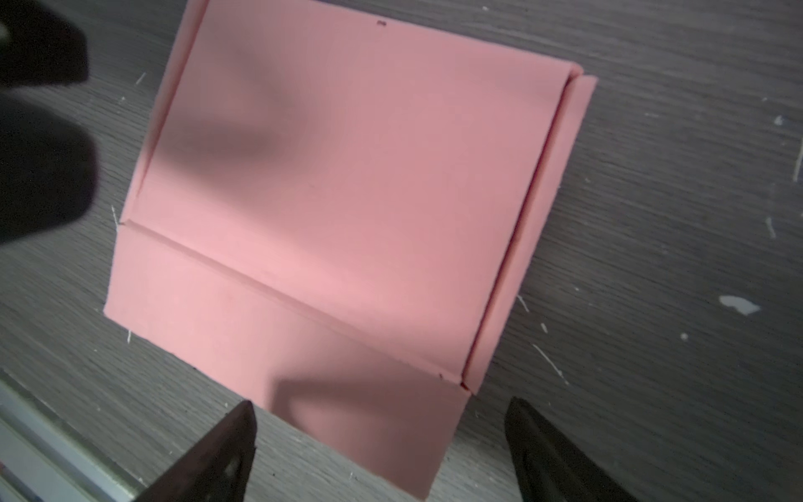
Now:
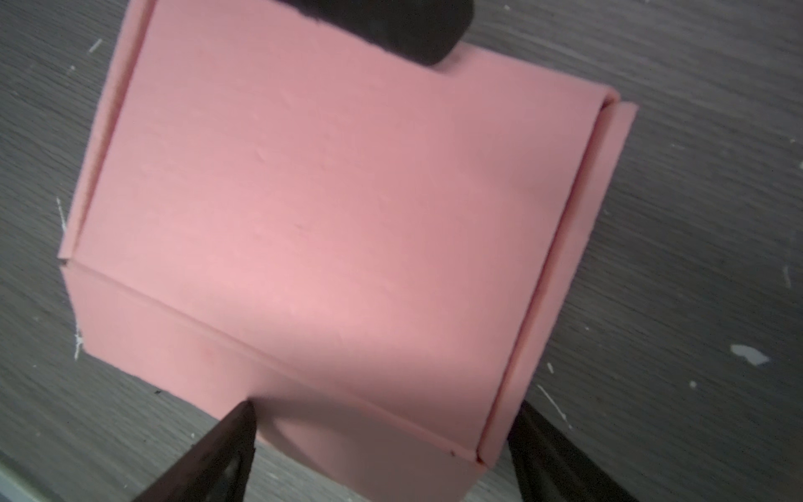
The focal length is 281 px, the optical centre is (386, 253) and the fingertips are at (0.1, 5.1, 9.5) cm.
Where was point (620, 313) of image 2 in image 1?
[608, 272]
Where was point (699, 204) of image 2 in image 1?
[676, 166]
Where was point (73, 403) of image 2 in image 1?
[127, 381]
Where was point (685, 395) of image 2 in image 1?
[678, 347]
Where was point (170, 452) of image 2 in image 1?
[207, 420]
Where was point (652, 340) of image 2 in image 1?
[641, 296]
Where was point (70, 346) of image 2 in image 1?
[124, 331]
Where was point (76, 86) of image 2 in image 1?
[126, 113]
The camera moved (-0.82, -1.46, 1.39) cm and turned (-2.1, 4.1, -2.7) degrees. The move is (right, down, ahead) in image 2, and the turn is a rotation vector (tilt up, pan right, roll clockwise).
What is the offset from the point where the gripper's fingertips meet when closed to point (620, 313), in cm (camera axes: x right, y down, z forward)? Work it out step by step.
Same point in image 1: (608, 272)
Lens distortion: small
Without the rotation = (608, 272) rotated by (2.1, -4.1, 2.7) degrees = (576, 270)
Parallax in x = 576 - 620 = -44 px
Pixels from centre = 576 - 386 = 190 px
Depth = (focal length * move right - pixels from centre * move ahead) / parallax = (281 * (-0.82) - 190 * 1.39) / (-44) = (-230.42 - 264.1) / (-44) = -494.52 / (-44) = 11.2 cm
Right of the camera: about 9.4 cm
Down from the camera: about 2.2 cm
Offset = (right, down, depth) - fingertips = (9.4, 2.2, 11.2) - (0.1, 5.1, 9.5) = (9.3, -2.9, 1.7) cm
If I closed now, would that point be between the fingertips? no
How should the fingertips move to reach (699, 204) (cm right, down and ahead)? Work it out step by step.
Same point in image 1: (676, 166)
Lens distortion: small
Without the rotation = (676, 166) rotated by (2.1, -4.1, 2.7) degrees = (644, 173)
Parallax in x = 644 - 699 = -55 px
Pixels from centre = 644 - 386 = 258 px
Depth = (focal length * move right - pixels from centre * move ahead) / parallax = (281 * (-0.82) - 258 * 1.39) / (-55) = (-230.42 - 358.62) / (-55) = -589.04 / (-55) = 10.7 cm
Right of the camera: about 11.9 cm
Down from the camera: about -1.7 cm
Offset = (right, down, depth) - fingertips = (11.9, -1.7, 10.7) - (0.1, 5.1, 9.5) = (11.8, -6.8, 1.2) cm
If I closed now, would that point be between the fingertips? no
